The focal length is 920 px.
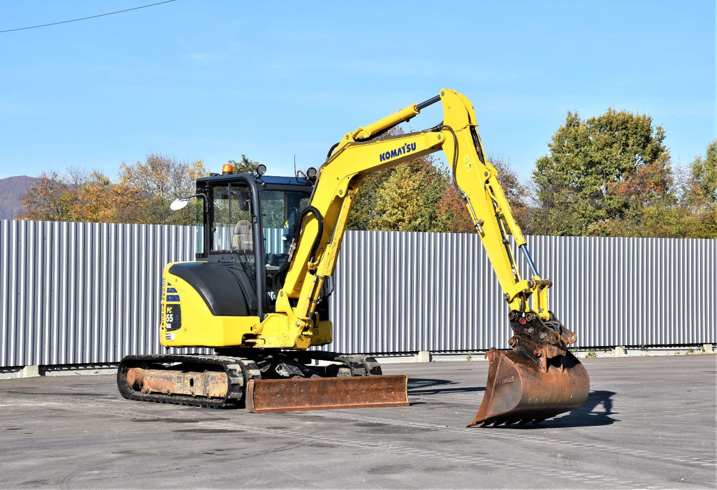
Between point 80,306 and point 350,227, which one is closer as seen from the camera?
point 80,306

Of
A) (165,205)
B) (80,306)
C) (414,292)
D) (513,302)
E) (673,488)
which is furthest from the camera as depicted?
(165,205)

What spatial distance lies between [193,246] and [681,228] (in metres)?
25.1

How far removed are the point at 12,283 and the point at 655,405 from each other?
468 inches

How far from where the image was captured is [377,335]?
21.6 m

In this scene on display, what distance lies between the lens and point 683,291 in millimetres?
26266

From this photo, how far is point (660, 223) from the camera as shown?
137ft

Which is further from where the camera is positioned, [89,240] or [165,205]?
[165,205]

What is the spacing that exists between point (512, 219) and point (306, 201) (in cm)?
417

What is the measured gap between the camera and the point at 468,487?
23.3 feet

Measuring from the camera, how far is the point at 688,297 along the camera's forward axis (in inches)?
1036

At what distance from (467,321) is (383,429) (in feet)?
42.0

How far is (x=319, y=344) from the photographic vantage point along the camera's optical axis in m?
13.5

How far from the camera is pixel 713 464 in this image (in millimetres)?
8211

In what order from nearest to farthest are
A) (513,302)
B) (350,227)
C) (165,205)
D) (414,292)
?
(513,302)
(414,292)
(350,227)
(165,205)

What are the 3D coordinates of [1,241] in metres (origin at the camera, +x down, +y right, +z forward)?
(-0.07, -6.84, 17.59)

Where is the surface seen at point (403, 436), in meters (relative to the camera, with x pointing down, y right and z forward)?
(2.03, 0.47, 9.74)

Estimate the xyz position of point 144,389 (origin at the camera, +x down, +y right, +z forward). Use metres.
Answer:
(2.20, -3.26, 13.95)

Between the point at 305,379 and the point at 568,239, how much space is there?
14074 mm

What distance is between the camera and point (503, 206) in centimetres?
1041

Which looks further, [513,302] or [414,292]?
[414,292]

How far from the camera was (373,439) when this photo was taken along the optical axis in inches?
375

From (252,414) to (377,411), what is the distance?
1.65 m
